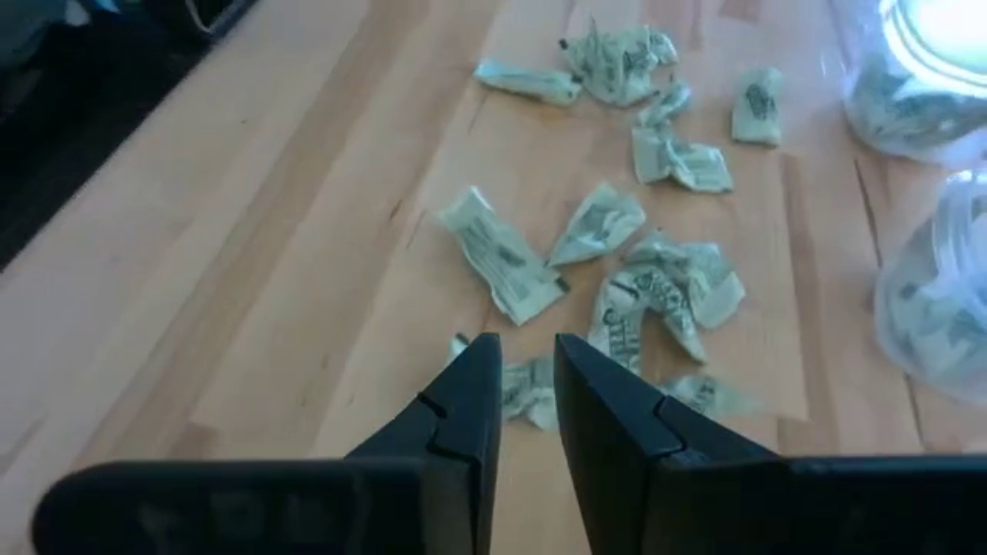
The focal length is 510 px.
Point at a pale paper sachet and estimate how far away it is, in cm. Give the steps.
Position in the image: (526, 284)
Edges: (449, 208), (545, 308)
Size in the image = sqrt((545 - 449)**2 + (308 - 208)**2) = 139 px
Real size ~ 6.0 cm
Distance from the camera = focal length * real size / size in the image = 510 * 6.0 / 139 = 22.0 cm
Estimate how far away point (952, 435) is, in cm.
19.5
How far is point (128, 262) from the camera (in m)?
0.200
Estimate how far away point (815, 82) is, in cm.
31.4
